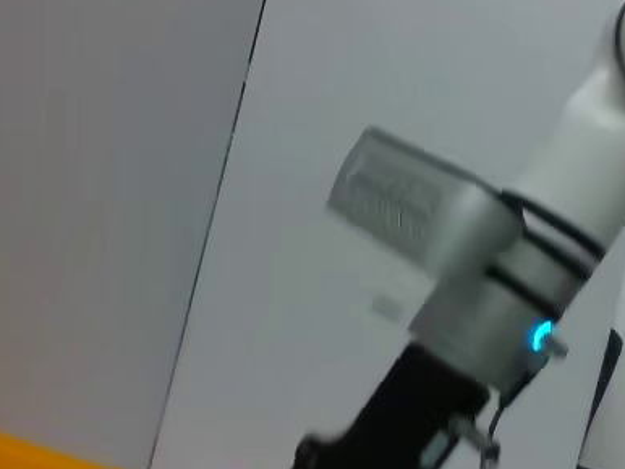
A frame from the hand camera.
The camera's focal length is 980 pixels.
Estimate the distance from the camera to the spot at (76,261). I need it in inches. Round it. Number only.
32
Estimate the distance from the camera to the spot at (242,84). I need it in inches. Round it. Number only.
40
Estimate the distance from the camera to the spot at (229,317). I need it in inches. Round it. Number only.
39
Estimate the distance from the camera to the spot at (104,453). I need it in inches. Round it. Number only.
36
Estimate the distance from the camera to the spot at (62,285). I need it in inches. Round it. Number only.
31
Estimate the distance from the camera to the spot at (230,329). I need it in inches. Round it. Number only.
39
If you stretched a string from the spot at (104,453) straight to the spot at (62,285), how long would it be? I need it in inches. Round it. Number only.
8
What's the distance from my viewpoint to the spot at (287,102)? I need it in inches. Round it. Number only.
40
